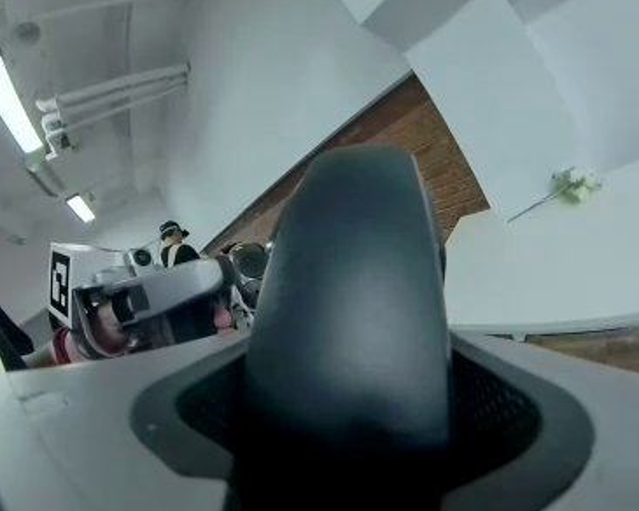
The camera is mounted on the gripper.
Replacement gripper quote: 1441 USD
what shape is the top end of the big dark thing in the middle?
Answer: rounded, with a smooth curve
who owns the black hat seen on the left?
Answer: I can't tell from the photo who owns the hat.
What is the true 3D distance from the point at (345, 282) to the point at (415, 119) in centimetres? Roughly is fine. Answer in a sentence.
Answer: In the real scene, the point at (345, 282) and the point at (415, 119) are separated by 125 centimeters, point to point.
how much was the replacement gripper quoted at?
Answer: 1441 USD
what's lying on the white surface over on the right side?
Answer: It's a pale flower with a long thin stem.
Work out how far the point at (428, 375) is from the camera's viewpoint. (Unit: centimetres) Roughly is fine. Answer in a sentence.
Answer: From the lens, the point at (428, 375) is about 7 centimeters away.
Which one is deeper in the image, the point at (345, 282) or the small flower at (569, 182)? Answer in a sentence.
Answer: Of the small flower at (569, 182) and the point at (345, 282), the camera is farther from the small flower.
